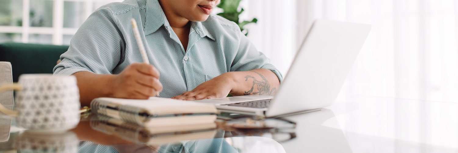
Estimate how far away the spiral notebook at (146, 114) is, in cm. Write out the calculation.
Endpoints: (92, 111), (217, 111)
True size ≈ 20.2 cm
Apparent size = 217 - 92 = 125 px
Focal length ≈ 360 px
Depth = focal length · true size / apparent size = 360 · 20.2 / 125 = 58.2 cm
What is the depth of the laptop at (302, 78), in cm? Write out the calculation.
Endpoints: (238, 114), (370, 25)
True size ≈ 33.1 cm
Apparent size = √((370 - 238)² + (114 - 25)²) = 159 px
Depth = focal length · true size / apparent size = 360 · 33.1 / 159 = 74.9 cm
